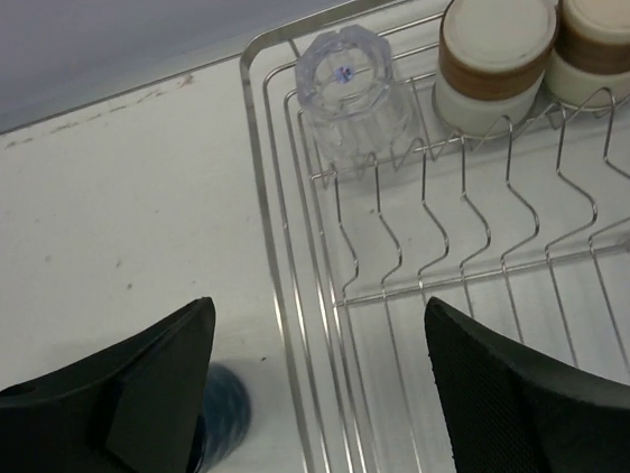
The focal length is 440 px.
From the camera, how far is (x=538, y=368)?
3.32 inches

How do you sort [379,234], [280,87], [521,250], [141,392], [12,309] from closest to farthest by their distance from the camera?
1. [141,392]
2. [521,250]
3. [379,234]
4. [280,87]
5. [12,309]

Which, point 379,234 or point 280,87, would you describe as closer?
point 379,234

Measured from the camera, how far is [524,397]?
7.5cm

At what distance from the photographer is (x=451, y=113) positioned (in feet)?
1.057

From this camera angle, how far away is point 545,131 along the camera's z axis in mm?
349

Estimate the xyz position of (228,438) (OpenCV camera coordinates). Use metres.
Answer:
(-0.066, 0.153, 0.331)

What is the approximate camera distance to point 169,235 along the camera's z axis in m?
0.428

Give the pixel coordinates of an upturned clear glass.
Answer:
(348, 92)

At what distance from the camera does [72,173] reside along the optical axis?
0.473 m

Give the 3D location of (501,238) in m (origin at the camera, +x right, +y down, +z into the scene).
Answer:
(0.147, 0.001, 0.345)

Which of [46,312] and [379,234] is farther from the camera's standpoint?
[46,312]

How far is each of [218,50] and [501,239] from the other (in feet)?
1.092

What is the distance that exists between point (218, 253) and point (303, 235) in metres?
0.084

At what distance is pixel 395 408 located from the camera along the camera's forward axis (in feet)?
1.137

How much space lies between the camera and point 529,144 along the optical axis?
351 mm

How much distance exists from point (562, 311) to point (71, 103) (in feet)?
1.736

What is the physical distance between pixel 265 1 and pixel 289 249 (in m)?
0.239
